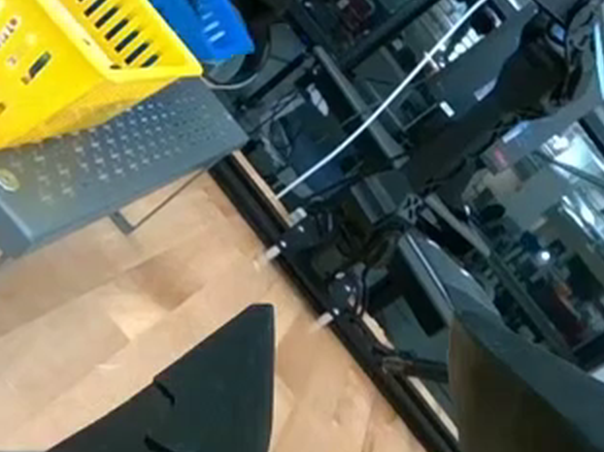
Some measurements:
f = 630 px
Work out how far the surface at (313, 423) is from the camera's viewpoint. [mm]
578 millimetres

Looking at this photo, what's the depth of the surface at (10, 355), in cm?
34.7 centimetres

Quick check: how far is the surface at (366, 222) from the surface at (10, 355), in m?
0.495 metres

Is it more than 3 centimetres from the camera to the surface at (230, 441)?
Yes

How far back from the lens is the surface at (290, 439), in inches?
20.8 inches

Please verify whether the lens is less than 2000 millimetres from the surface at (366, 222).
Yes

